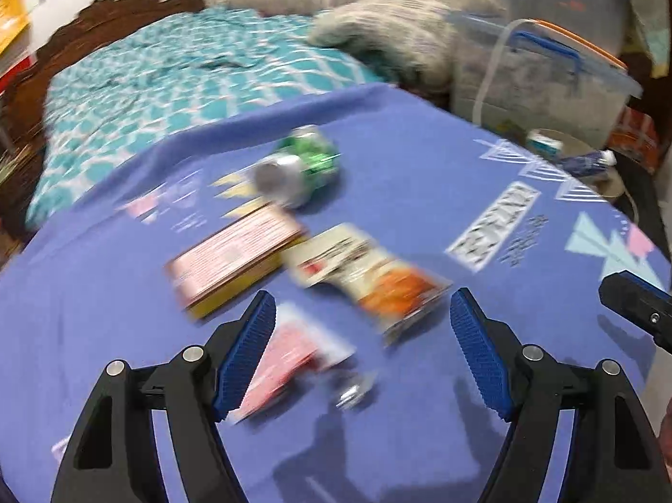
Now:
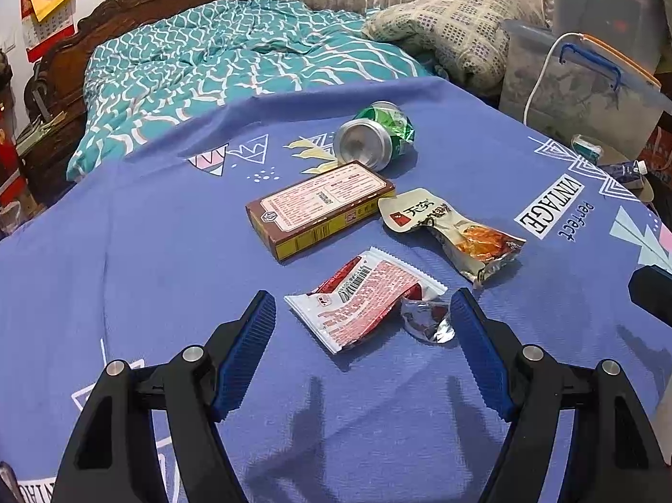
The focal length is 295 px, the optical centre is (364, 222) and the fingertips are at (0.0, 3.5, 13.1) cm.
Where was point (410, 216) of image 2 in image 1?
[323, 262]
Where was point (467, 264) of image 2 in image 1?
[380, 318]
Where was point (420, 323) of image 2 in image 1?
[322, 389]
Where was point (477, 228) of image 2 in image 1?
[396, 271]
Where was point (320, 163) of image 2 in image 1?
[242, 202]
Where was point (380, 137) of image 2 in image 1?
[290, 175]
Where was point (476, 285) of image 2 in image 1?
[390, 341]
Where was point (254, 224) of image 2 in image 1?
[171, 286]
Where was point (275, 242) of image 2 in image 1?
[184, 308]
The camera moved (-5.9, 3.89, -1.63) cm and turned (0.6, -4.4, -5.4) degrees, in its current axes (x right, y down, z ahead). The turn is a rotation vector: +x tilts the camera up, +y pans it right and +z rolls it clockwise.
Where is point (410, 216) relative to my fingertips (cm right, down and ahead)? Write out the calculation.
Match in image 1: (323, 262)
Lens distortion: small
Without the rotation = (323, 262) rotated by (-0.6, 4.4, 5.4) degrees = (342, 262)
Shift in x = 342 − 410 = -68 px
Pixels from centre = 342 − 364 = -22 px
Depth = (focal length × move right − pixels from centre × move ahead) / shift = (295 × (-5.9) − (-22) × (-1.63)) / (-68) = (-1740.5 − 35.86) / (-68) = -1776.36 / (-68) = 26.1 cm
Right of the camera = (x − centre x) × depth / focal length = (410 − 364) × 26.1 / 295 = 4.1 cm
Down from the camera = (y − centre y) × depth / focal length = (216 − 222) × 26.1 / 295 = -0.5 cm
From the fingertips = (right, down, depth) − fingertips = (4.1, -0.5, 26.1) − (0.0, 3.5, 13.1) = (4.1, -4.0, 13.0) cm
Would closing now pinch that exact spot? no
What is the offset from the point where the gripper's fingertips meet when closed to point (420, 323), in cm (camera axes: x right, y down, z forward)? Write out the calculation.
Match in image 1: (322, 389)
Lens distortion: too large to triangulate
Depth by eye ≈ 17.4 cm
Right of the camera ≈ 3.5 cm
Down from the camera ≈ 6.3 cm
From the fingertips = (right, down, depth) − fingertips = (3.5, 6.3, 17.4) − (0.0, 3.5, 13.1) = (3.5, 2.8, 4.3) cm
Would closing now pinch that exact spot? no
